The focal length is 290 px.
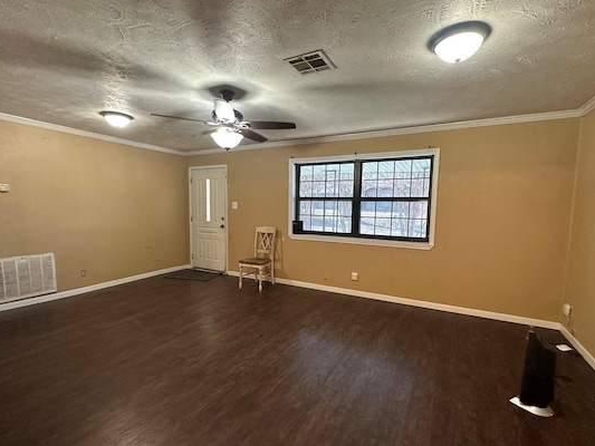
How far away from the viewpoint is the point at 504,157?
3.51m

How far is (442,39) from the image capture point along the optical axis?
5.92ft

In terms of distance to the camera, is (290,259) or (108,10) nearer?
(108,10)

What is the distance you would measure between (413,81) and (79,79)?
9.53ft

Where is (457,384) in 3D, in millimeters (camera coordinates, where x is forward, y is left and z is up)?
(2271, -1296, -1313)

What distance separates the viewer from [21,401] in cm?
200

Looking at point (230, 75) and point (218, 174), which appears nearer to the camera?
point (230, 75)

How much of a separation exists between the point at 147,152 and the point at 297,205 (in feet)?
9.78

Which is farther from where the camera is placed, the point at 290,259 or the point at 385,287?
the point at 290,259

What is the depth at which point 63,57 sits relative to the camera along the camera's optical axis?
217cm

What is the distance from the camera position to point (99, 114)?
3.59 meters

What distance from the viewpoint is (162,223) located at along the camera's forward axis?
5.71 m

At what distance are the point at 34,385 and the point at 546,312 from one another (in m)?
5.14

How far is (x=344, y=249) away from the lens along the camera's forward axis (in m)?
4.55

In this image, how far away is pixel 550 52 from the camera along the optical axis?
2.00 metres

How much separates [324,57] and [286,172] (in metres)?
2.92

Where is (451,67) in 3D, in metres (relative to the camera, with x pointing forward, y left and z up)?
(2.23, -1.18, 1.18)

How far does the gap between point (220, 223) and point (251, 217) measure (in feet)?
2.63

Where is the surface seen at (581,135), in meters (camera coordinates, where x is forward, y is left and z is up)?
(3.15, -3.10, 0.95)

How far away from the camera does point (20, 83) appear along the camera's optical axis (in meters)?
2.66

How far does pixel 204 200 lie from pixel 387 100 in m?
4.17

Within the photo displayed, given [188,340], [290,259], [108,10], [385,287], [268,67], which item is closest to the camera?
[108,10]

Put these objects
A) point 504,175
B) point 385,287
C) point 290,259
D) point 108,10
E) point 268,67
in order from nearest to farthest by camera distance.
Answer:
1. point 108,10
2. point 268,67
3. point 504,175
4. point 385,287
5. point 290,259
